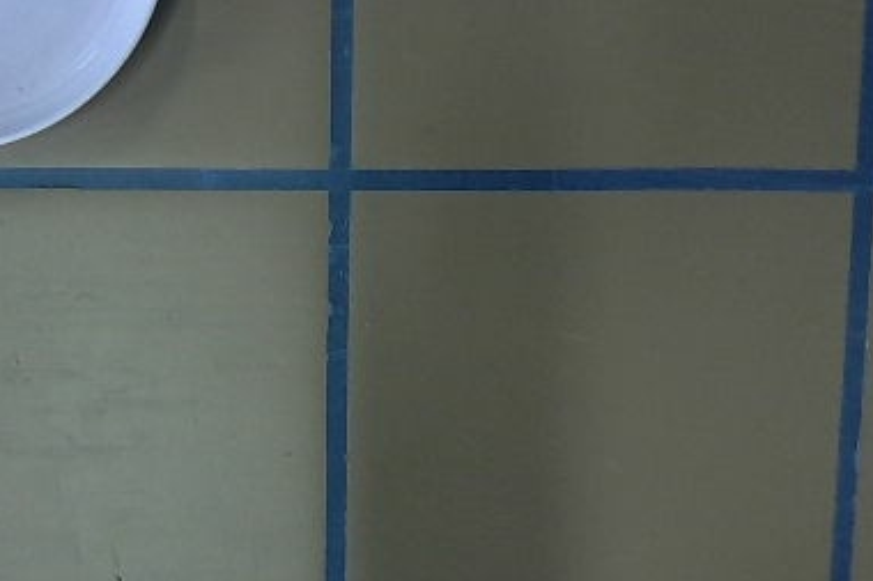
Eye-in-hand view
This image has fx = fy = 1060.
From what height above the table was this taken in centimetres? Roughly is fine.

It's 49 centimeters up.

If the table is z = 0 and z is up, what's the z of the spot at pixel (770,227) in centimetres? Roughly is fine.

It's 0 centimeters up.

